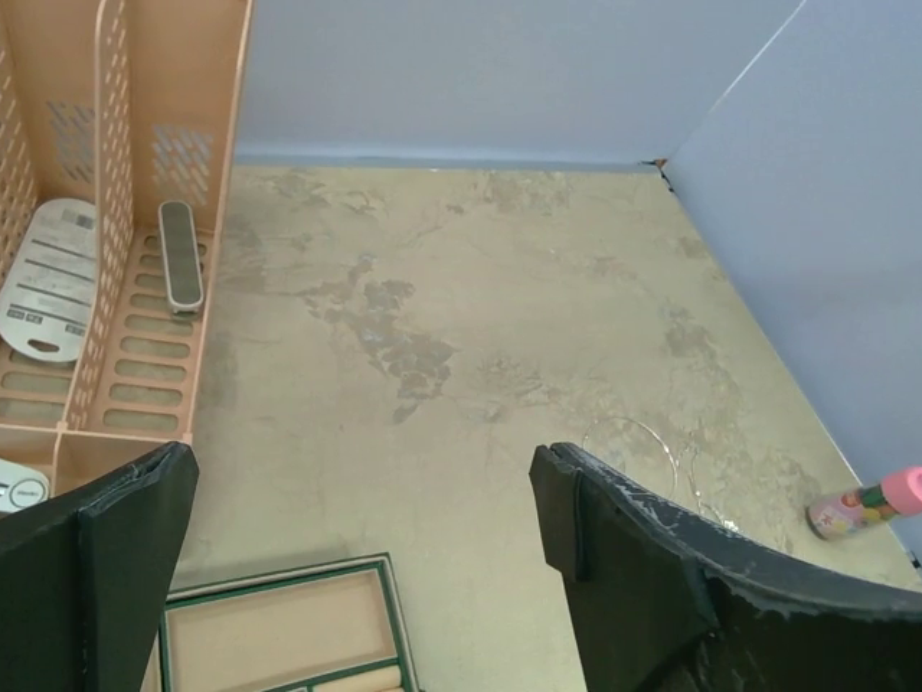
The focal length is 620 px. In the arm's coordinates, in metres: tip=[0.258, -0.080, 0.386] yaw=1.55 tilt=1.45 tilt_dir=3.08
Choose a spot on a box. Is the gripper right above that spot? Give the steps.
Box: pixel (296, 630)
Where the gripper would land: (236, 663)
Offset right in the picture ≈ 0.038 m
Offset up in the picture ≈ 0.023 m
Picture right, in the arm's axes = (cos(yaw), sin(yaw)) = (cos(1.55), sin(1.55)) = (0.021, 1.000)
Picture up, in the arm's axes = (-sin(yaw), cos(yaw)) = (-1.000, 0.021)
Move = offset right × picture right + offset up × picture up = 0.038 × (0.021, 1.000) + 0.023 × (-1.000, 0.021) = (-0.022, 0.038) m
Target = tip + move = (0.258, -0.080) + (-0.022, 0.038) = (0.236, -0.042) m
Distance to move = √((-0.022)² + 0.038²) = 0.044 m
Lined up (within 0.02 m)? 0.044 ≥ 0.02, so no
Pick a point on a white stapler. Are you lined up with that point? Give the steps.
White stapler: pixel (3, 486)
Where the gripper would land: (236, 663)
Offset right in the picture ≈ -0.162 m
Offset up in the picture ≈ 0.088 m
Picture right, in the arm's axes = (cos(yaw), sin(yaw)) = (cos(1.55), sin(1.55)) = (0.021, 1.000)
Picture up, in the arm's axes = (-sin(yaw), cos(yaw)) = (-1.000, 0.021)
Move = offset right × picture right + offset up × picture up = -0.162 × (0.021, 1.000) + 0.088 × (-1.000, 0.021) = (-0.091, -0.160) m
Target = tip + move = (0.258, -0.080) + (-0.091, -0.160) = (0.167, -0.240) m
Distance to move = √((-0.091)² + (-0.160)²) = 0.184 m
Lined up (within 0.02 m)? 0.184 ≥ 0.02, so no
